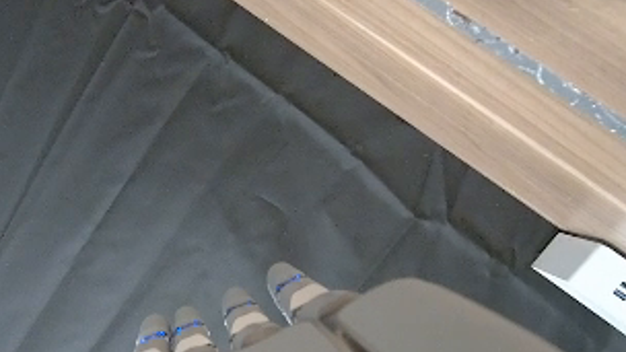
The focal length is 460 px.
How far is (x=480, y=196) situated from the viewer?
576mm

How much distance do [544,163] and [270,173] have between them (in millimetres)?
256

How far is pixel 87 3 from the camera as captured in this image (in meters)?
0.535

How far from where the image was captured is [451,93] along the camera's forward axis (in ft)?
1.336

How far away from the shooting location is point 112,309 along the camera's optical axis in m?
0.539

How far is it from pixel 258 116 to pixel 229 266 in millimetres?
168

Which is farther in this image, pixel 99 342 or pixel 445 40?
pixel 99 342

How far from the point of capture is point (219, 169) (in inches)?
21.67

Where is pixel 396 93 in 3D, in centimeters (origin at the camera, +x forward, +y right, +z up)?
(49.6, 7.1, 6.9)

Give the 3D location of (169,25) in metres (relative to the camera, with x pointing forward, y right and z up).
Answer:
(0.544, -0.170, 0.163)

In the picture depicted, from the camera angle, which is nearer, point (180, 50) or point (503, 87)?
point (503, 87)

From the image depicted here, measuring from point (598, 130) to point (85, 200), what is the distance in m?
0.488

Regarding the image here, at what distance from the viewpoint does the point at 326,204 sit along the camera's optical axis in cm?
56.2

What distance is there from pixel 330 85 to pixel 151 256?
11.02 inches

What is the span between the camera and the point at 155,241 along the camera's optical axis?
0.544 m

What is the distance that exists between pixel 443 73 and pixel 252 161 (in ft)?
0.788

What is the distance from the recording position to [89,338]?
53.6 centimetres

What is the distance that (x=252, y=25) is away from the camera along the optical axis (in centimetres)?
55.2

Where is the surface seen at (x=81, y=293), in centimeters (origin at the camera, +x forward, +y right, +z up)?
(53.5, -29.7, -13.7)

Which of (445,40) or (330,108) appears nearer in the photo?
(445,40)

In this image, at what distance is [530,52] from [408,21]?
0.257 ft
